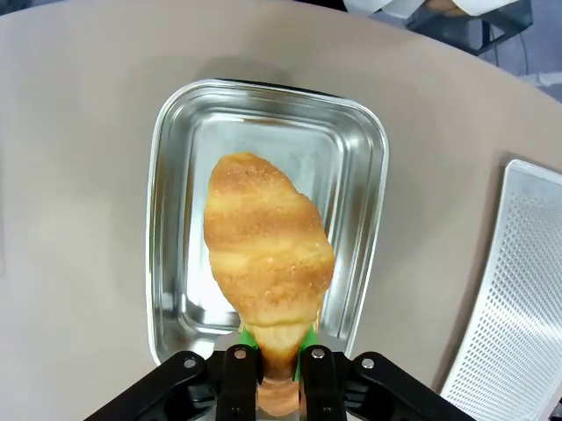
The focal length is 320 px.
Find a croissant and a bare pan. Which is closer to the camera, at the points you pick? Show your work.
Croissant: at (265, 251), depth ~ 10.7 cm
Bare pan: at (350, 185), depth ~ 20.6 cm
Comparison: 10.7 < 20.6
Closer to the camera: croissant
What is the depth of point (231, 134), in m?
0.20
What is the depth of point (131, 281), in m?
0.22
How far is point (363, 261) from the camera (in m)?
0.18
